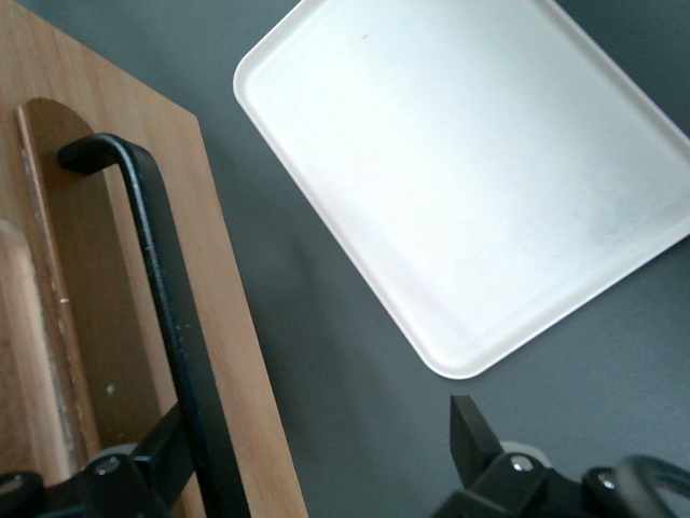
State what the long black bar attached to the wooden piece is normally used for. Gripping and pulling
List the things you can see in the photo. A white tray, a wooden panel with a black handle, a grey surface and black gripper parts.
Give me the direct distance from the black handle @ (x=174, y=313) to the spot at pixel (x=122, y=38). In cm, please. Spell it out. forty-nine centimetres
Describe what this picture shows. A wrist camera looks down at a grey surface holding a white rounded-corner tray, with a wooden piece bearing a black handle on the left and black gripper parts along the bottom edge.
